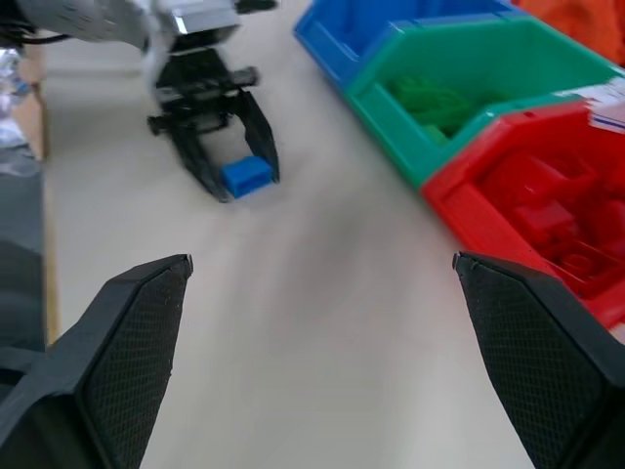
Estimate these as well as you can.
Camera distance of the blue block? Measure in inches. Just the number. Write "n/a" for anything that's not in the picture. 10.3
